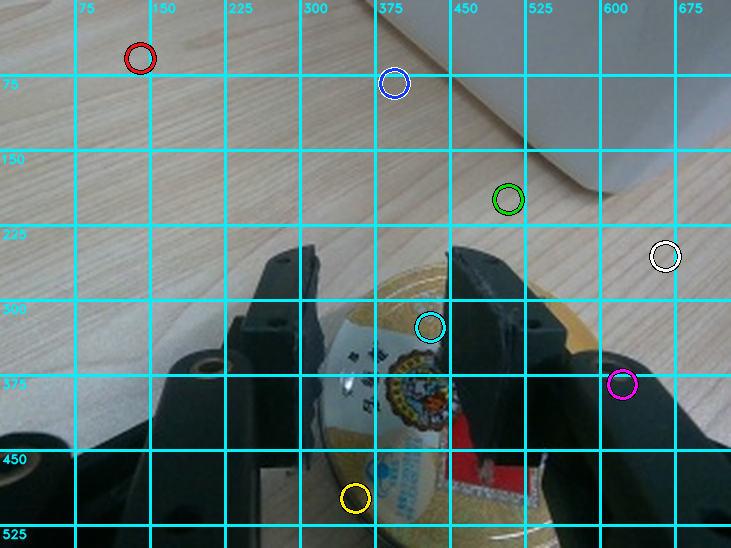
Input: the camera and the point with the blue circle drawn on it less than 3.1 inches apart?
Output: No
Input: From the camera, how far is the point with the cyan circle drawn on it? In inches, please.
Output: 4.7 inches
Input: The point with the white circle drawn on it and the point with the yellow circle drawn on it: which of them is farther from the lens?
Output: The point with the white circle drawn on it
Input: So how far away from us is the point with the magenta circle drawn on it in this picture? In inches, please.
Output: 2.7 inches
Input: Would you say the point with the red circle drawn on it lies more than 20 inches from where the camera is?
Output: No
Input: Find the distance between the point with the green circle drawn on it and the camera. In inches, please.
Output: 6.8 inches
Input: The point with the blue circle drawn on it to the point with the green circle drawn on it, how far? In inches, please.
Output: 2.6 inches
